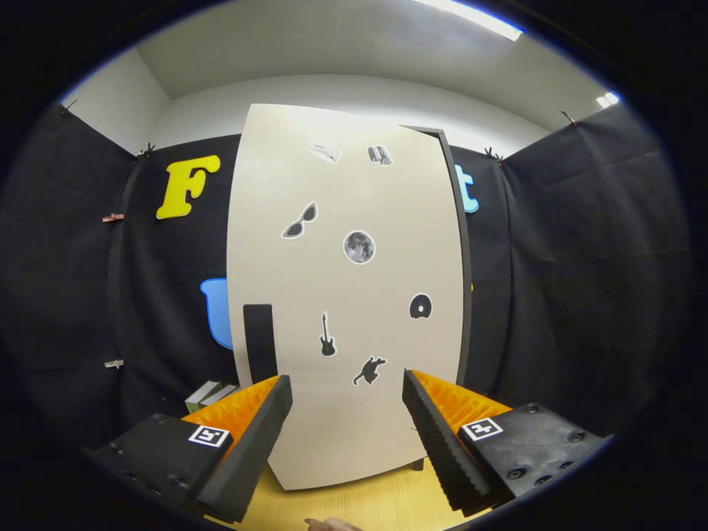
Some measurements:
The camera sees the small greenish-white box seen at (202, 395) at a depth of 438 millimetres.
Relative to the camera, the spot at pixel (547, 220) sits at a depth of 789 millimetres.
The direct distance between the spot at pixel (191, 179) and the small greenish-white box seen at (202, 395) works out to 861 millimetres.
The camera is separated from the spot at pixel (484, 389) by 941 millimetres.
